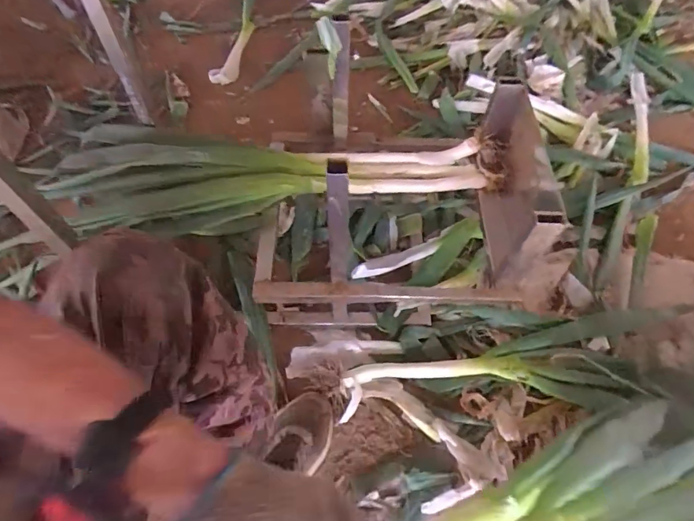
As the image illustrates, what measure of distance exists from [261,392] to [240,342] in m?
0.076

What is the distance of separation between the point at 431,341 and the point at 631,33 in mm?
1113

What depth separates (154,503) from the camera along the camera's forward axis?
290 millimetres

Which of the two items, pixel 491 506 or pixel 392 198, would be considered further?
pixel 392 198

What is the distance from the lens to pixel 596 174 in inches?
40.15

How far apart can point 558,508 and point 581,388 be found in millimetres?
522

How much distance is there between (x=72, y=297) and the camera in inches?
15.60

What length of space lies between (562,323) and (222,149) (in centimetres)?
70.0

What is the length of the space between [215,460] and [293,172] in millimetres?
551

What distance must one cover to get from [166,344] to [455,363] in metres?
0.549

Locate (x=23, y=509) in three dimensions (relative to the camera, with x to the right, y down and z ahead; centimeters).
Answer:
(-28.0, 21.5, 38.4)

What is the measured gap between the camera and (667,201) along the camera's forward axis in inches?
41.45

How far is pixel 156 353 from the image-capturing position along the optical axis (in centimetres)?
41.3

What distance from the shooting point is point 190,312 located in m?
0.436

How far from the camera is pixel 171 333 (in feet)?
1.387

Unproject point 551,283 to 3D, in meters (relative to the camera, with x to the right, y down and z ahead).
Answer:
(0.428, 0.049, 0.931)

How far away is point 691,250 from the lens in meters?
1.028

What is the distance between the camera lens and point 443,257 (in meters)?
0.930

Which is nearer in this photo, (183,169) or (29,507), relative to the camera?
(29,507)

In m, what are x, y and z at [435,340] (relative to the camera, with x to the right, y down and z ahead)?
(0.167, 0.150, 0.837)

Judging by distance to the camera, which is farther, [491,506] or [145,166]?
[145,166]

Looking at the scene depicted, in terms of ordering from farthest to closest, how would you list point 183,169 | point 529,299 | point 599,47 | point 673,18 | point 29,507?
point 673,18, point 599,47, point 529,299, point 183,169, point 29,507

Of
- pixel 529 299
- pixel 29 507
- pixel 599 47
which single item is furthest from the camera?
pixel 599 47
